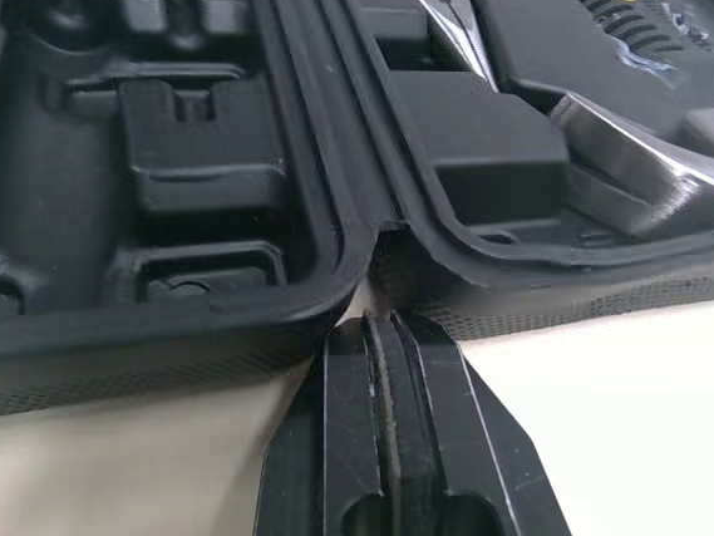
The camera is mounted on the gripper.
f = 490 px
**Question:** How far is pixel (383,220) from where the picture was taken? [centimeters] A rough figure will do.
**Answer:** Maybe 9 cm.

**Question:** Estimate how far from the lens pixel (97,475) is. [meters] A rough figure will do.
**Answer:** About 0.08 m.

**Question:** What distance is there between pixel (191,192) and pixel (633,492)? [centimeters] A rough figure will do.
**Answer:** It comes to 10 cm.

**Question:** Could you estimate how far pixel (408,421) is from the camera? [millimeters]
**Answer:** 64 mm.

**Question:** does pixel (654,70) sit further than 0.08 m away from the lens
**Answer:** Yes.

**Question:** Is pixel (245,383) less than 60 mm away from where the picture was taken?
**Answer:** No.

